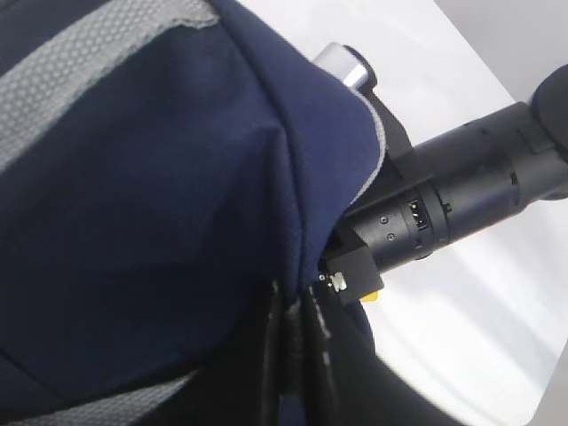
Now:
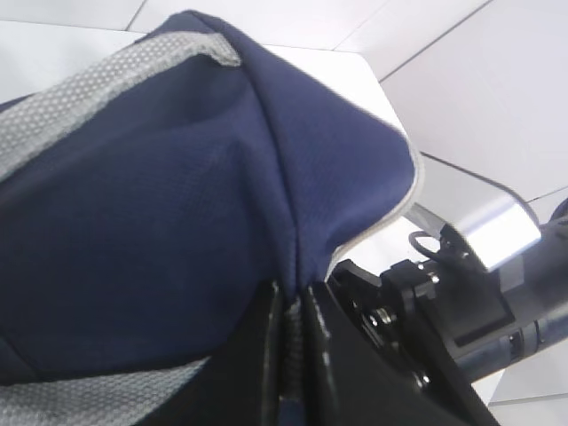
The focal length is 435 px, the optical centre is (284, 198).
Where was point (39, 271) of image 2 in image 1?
out of view
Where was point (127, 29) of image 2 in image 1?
out of view
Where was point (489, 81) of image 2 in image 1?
out of view
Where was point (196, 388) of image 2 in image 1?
on the gripper
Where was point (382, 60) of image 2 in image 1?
out of view
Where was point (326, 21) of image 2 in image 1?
out of view
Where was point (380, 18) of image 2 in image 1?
out of view
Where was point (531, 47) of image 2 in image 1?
out of view
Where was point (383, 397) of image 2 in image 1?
on the gripper
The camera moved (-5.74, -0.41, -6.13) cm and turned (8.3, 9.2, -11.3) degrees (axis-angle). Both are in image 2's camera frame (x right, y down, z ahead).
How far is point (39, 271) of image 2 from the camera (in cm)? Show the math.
In image 1: out of view, so can't triangulate
Estimated depth ≈ 11.7 cm
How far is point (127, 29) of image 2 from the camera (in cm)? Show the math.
In image 1: out of view, so can't triangulate
Estimated depth ≈ 50.1 cm
